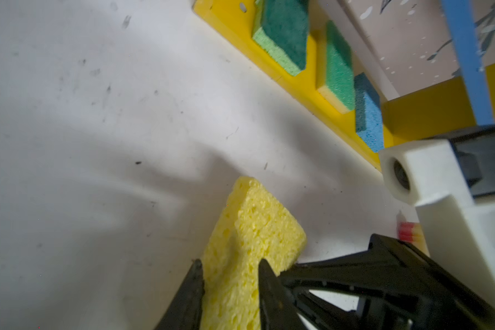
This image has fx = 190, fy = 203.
What forward distance along the gripper's pointing direction separates the fingertips from the dark green sponge seen at (283,32)?
=> about 17 centimeters
Looking at the image, is the blue sponge seen at (368,112) situated on the gripper's left or right?
=> right
How big is the sideways gap from the hand to the dark green sponge seen at (283,32), and which way?
=> right 6 centimeters
How far away from the viewer does the blue sponge seen at (368,112) sit?
=> about 32 centimeters
